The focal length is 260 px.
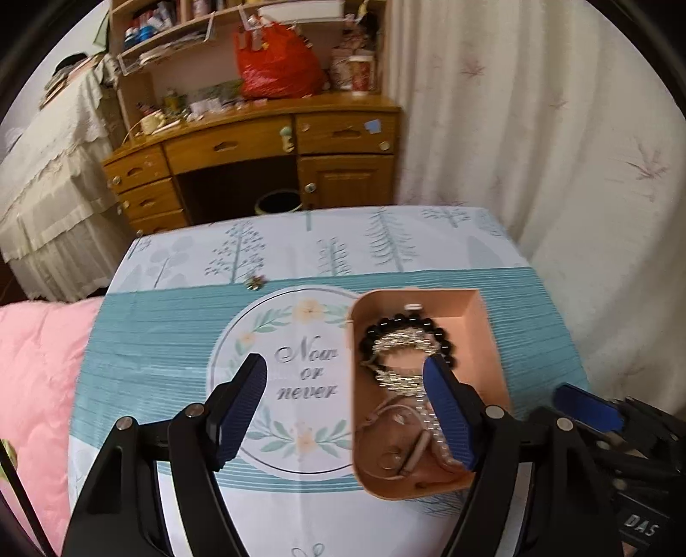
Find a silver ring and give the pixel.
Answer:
(392,460)

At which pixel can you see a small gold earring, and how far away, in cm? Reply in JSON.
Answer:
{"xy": [254, 282], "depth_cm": 30.4}

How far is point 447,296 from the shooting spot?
24.4 centimetres

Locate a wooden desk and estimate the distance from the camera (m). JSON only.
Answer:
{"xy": [257, 150], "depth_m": 0.772}

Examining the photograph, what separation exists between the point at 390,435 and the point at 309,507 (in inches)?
3.70

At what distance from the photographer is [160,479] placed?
0.157m

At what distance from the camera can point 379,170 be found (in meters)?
0.870

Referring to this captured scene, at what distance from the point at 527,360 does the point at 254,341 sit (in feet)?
0.986

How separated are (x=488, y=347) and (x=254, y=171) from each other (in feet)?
4.141

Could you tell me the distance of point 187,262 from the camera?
0.334 metres

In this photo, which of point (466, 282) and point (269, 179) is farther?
point (269, 179)

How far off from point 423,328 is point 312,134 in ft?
2.488

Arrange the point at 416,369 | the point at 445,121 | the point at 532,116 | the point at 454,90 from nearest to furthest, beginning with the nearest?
the point at 416,369 < the point at 532,116 < the point at 454,90 < the point at 445,121

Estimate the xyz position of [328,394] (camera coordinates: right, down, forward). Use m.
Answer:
(-0.011, 0.094, 0.225)

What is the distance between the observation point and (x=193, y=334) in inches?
10.31

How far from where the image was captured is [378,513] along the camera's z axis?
155mm

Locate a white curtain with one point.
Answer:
(558, 150)

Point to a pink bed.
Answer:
[38, 364]

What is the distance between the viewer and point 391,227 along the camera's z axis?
37.3cm

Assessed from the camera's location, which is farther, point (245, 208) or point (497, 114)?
point (245, 208)

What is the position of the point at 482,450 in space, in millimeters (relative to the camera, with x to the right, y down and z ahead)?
(43, 49, 61)

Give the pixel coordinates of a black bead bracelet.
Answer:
[441, 335]

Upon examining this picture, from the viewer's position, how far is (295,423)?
0.207 m
